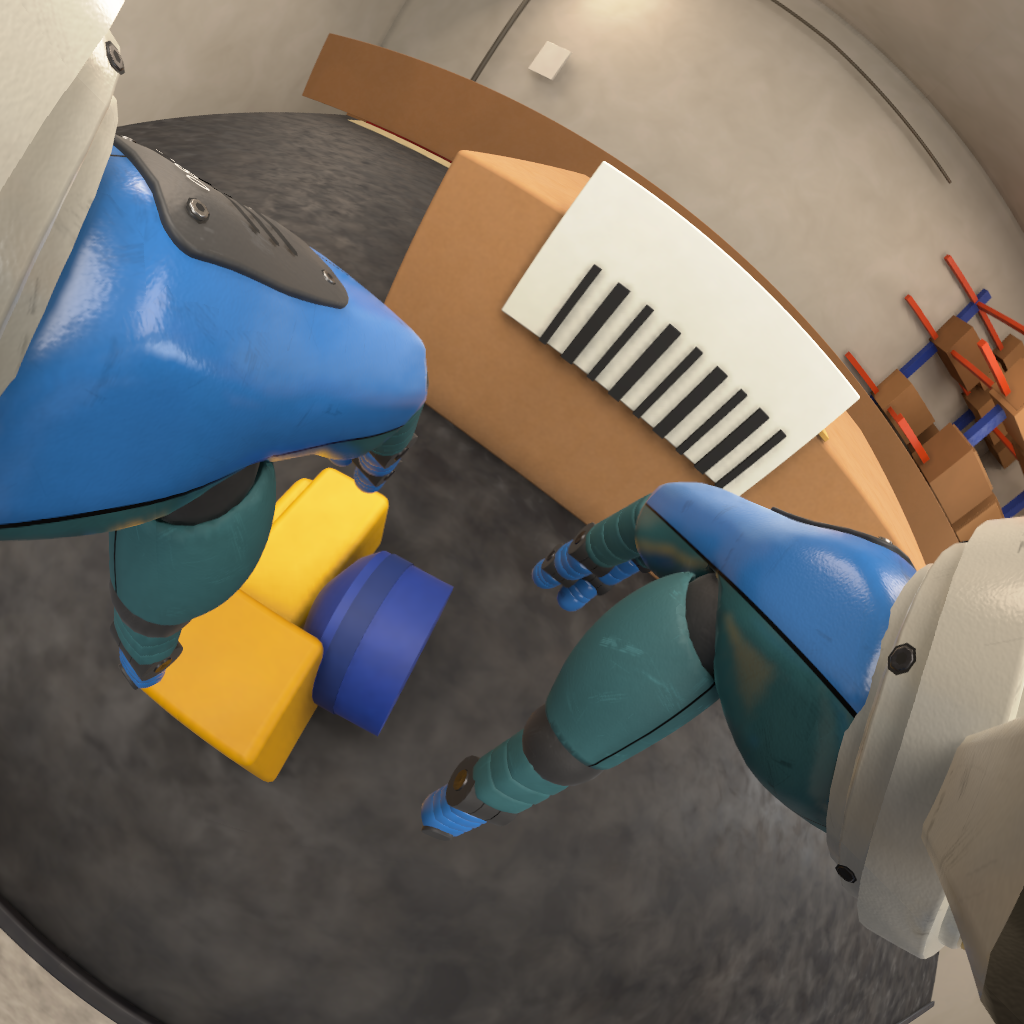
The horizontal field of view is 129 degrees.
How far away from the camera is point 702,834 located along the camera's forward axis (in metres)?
0.37

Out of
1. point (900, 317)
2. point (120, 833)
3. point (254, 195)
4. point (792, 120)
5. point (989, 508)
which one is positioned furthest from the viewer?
point (900, 317)

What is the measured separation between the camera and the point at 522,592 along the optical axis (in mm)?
433

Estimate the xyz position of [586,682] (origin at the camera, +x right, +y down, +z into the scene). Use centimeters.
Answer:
(1.5, 3.4, 8.6)

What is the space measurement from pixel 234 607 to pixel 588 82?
3661 millimetres

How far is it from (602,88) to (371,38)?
1938 mm

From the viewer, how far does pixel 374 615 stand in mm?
230

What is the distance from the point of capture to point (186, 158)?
1.885ft

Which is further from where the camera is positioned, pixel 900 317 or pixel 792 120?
pixel 900 317

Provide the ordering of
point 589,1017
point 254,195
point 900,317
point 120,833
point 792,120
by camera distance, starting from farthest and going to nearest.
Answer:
point 900,317, point 792,120, point 254,195, point 589,1017, point 120,833

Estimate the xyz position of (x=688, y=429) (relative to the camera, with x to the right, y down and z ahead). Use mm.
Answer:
(167, -78, 403)

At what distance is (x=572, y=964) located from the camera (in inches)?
9.29

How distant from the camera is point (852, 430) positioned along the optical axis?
62.0 cm

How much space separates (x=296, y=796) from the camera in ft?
0.78

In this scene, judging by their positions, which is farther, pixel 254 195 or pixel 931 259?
pixel 931 259

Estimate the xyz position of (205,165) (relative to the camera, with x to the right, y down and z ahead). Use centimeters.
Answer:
(-63.5, -71.7, 58.9)

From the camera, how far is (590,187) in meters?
0.30

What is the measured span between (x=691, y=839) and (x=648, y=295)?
0.53 meters

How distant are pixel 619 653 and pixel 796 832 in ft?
2.13

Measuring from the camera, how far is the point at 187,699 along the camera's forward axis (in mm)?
166

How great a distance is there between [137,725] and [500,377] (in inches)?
17.36

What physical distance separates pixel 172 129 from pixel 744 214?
3225mm

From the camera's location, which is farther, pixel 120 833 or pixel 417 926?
pixel 417 926
